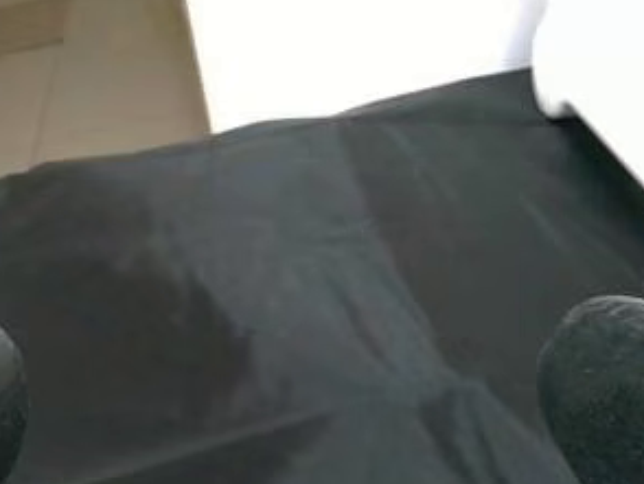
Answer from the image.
3D distance between the spot at (329, 401) and the spot at (336, 266)	8.7 cm
the spot at (336, 266) depth from viewpoint	39.1 cm
lens-to-spot at (419, 445) distance	29.4 cm
how much farther the spot at (349, 303) is than the spot at (581, 452)	26.9 cm
